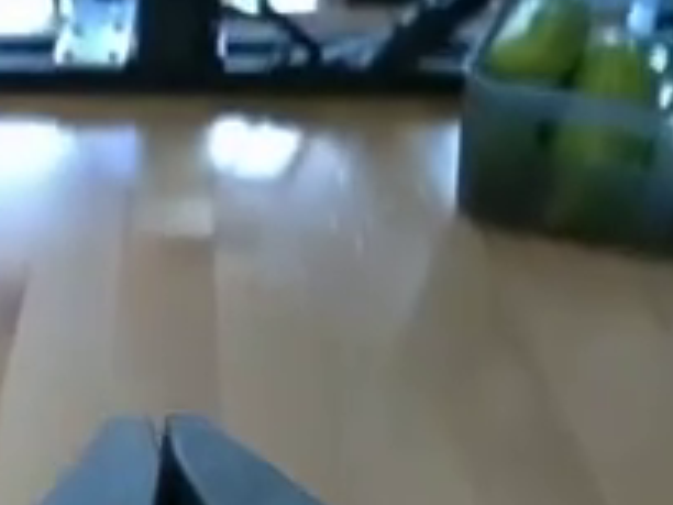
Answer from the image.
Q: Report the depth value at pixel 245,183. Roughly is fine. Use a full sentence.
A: The depth of pixel 245,183 is 64 cm.
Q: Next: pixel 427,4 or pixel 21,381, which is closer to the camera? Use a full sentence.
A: Depth-wise, of pixel 427,4 and pixel 21,381, the nearer is pixel 21,381.
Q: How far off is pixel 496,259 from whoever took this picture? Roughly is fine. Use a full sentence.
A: Looking through the camera, pixel 496,259 is about 59 cm away.
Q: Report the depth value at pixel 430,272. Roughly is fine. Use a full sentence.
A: In camera coordinates, pixel 430,272 has a depth of 57 cm.
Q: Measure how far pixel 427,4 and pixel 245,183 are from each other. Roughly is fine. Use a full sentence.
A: The actual distance between pixel 427,4 and pixel 245,183 is close to 20 cm.
